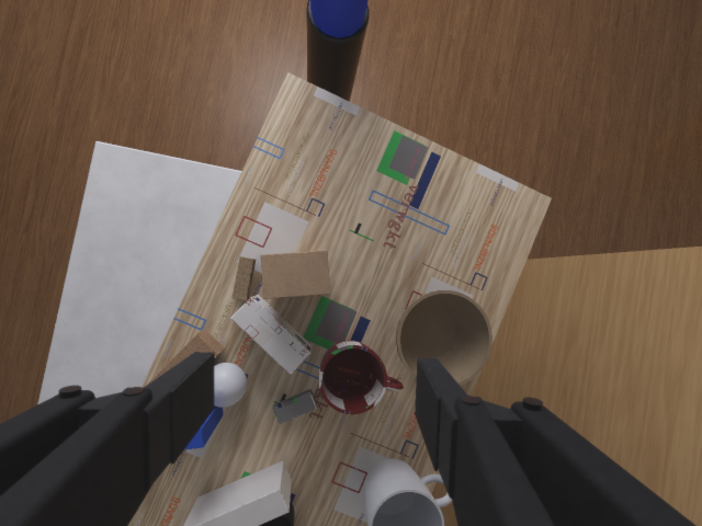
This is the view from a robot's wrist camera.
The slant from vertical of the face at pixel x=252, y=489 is 0 deg.
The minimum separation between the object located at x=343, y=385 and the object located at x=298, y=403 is 2 cm.
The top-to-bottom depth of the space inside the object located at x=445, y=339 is 6 cm.
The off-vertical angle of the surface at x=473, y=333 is 23 deg.
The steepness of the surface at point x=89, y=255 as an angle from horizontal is 0 deg.
